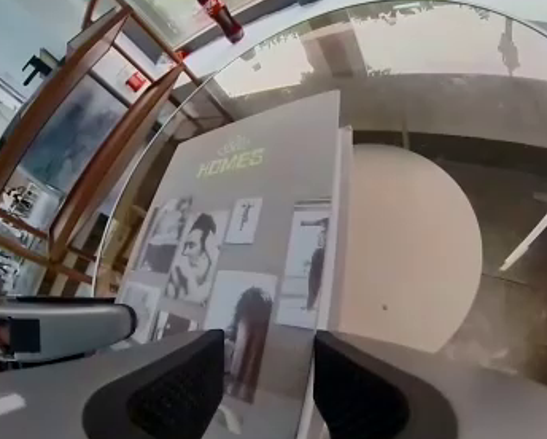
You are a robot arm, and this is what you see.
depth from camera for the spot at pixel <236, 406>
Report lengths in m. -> Around 0.103m
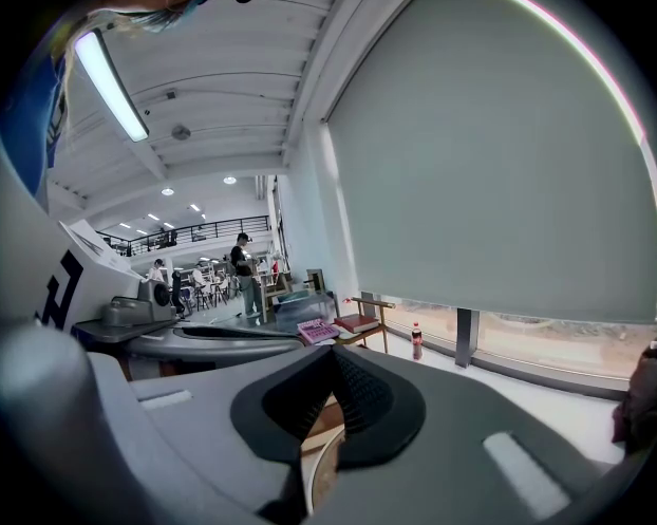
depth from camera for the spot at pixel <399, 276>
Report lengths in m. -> Around 0.943m
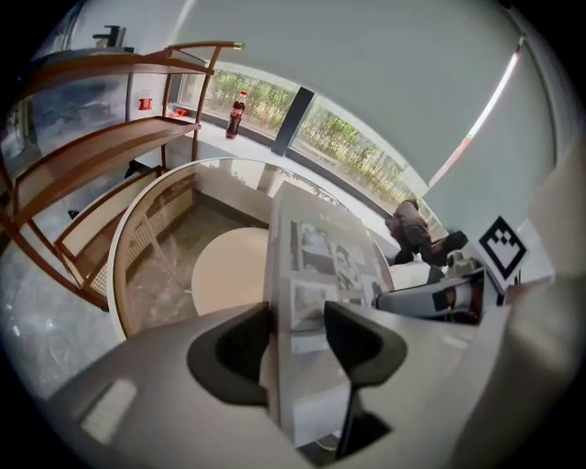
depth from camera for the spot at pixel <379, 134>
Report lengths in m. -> Around 0.514m
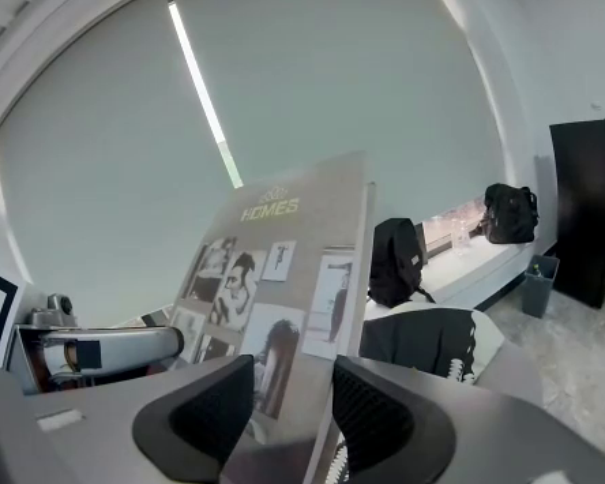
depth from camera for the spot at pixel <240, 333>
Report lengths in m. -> Around 0.124m
